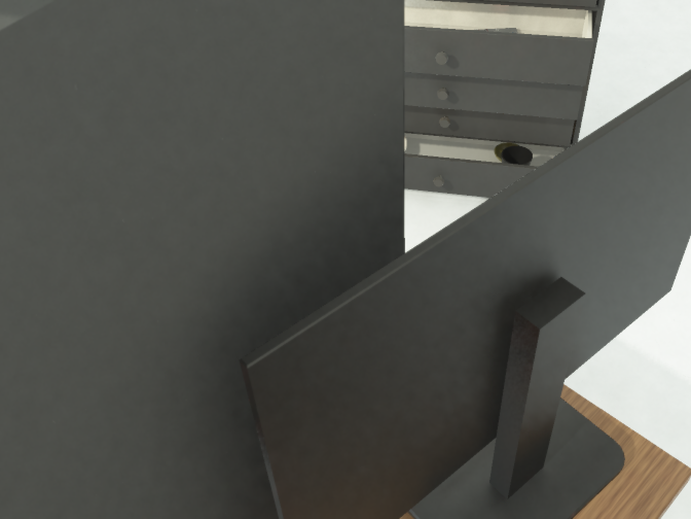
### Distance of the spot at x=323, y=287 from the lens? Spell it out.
fifty-eight centimetres

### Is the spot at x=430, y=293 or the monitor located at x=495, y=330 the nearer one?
the spot at x=430, y=293

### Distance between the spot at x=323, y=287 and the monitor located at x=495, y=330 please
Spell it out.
fourteen centimetres

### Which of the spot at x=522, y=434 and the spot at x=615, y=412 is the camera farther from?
the spot at x=615, y=412

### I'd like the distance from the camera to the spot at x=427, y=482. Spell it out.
sixty-eight centimetres

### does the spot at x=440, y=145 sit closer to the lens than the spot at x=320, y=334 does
no

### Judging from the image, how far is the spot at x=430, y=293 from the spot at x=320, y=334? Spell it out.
nine centimetres

